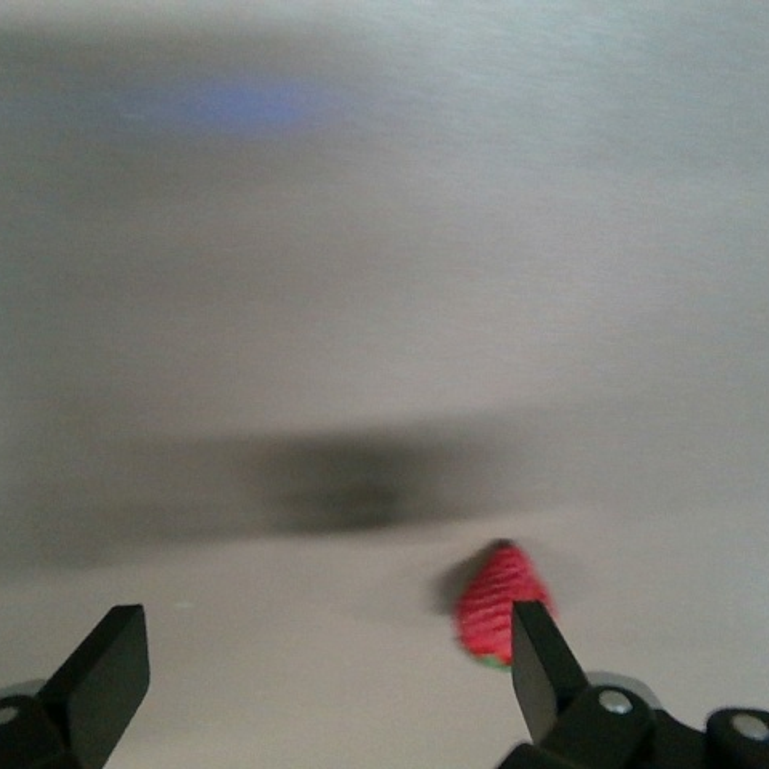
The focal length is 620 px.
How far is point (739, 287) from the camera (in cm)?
16.9
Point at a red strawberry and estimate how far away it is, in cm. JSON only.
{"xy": [507, 577], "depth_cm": 19.8}
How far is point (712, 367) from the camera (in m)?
0.180
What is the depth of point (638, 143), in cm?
14.7
